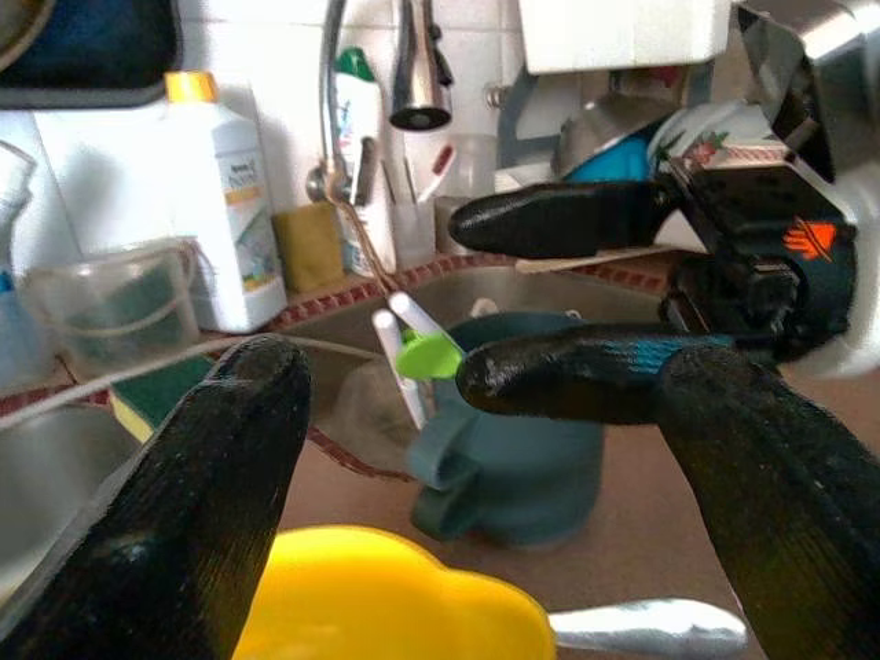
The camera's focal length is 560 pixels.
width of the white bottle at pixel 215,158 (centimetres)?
8.0

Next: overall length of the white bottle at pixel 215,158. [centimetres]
22.1

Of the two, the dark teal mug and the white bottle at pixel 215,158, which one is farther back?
white bottle

